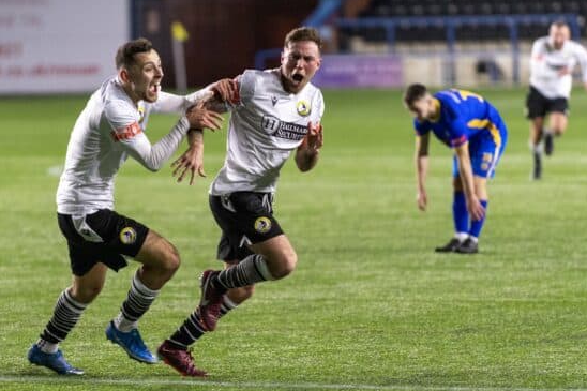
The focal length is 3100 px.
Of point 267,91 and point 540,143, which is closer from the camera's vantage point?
point 267,91

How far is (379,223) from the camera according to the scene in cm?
3049

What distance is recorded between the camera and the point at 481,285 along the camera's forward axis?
72.7 feet

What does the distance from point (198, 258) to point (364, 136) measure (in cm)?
3051

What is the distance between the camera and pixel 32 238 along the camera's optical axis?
28.6 m

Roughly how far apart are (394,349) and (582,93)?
61229 mm

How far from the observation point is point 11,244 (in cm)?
2760

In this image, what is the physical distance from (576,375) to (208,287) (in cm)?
202

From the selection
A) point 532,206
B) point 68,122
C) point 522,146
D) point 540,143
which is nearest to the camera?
point 532,206

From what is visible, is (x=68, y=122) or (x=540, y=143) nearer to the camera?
(x=540, y=143)

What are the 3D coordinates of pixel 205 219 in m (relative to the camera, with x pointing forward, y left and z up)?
(31.67, 0.90, -0.24)

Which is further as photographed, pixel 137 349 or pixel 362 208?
pixel 362 208

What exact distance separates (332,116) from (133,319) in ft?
165

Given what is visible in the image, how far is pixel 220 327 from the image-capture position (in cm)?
1883

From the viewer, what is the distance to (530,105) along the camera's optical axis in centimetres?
4220

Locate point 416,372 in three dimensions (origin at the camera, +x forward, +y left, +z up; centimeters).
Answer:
(1566, -62, -89)

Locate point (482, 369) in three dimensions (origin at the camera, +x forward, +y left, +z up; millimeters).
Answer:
(15800, -964, -885)

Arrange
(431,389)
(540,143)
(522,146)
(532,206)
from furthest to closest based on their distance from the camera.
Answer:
1. (522,146)
2. (540,143)
3. (532,206)
4. (431,389)

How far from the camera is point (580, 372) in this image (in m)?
15.5

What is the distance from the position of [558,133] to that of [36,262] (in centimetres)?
1871

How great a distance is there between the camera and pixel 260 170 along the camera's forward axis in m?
16.2

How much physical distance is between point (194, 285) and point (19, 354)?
568 cm

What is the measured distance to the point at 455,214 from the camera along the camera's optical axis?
26223 millimetres
